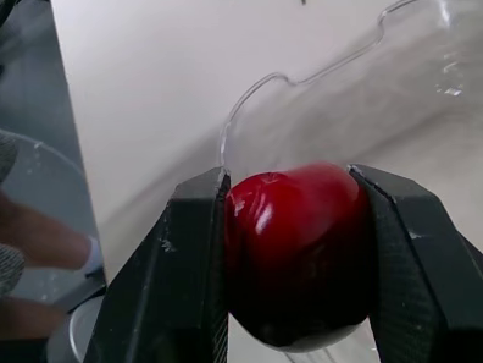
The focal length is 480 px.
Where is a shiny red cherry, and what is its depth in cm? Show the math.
Position in the image: (299, 231)
Endpoints: (300, 168), (300, 351)
Span in pixels = 351 − 168 = 183 px
Actual span ≈ 3.2 cm
Depth = focal length × actual span / span in pixels = 480 × 3.2 / 183 = 8.4 cm
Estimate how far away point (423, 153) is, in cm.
26.5
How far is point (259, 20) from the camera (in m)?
0.368
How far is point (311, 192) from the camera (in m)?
0.082
